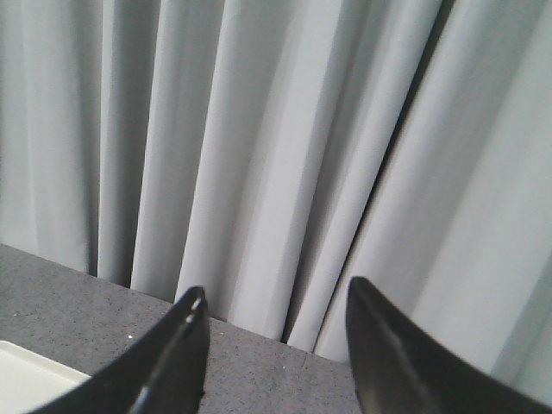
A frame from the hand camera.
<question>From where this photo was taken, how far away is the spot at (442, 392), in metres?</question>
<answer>0.063 metres.</answer>
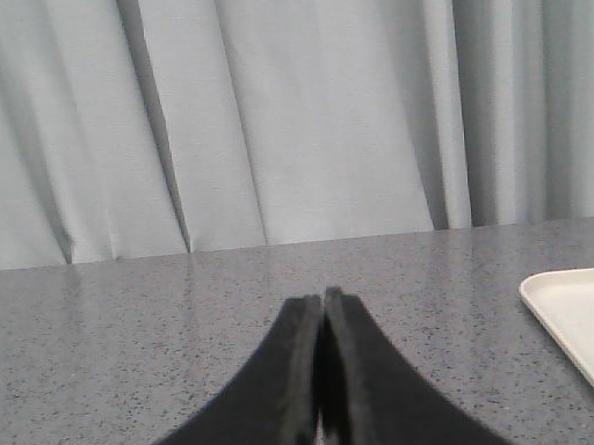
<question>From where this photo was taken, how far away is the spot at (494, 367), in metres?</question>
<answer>0.342 metres.</answer>
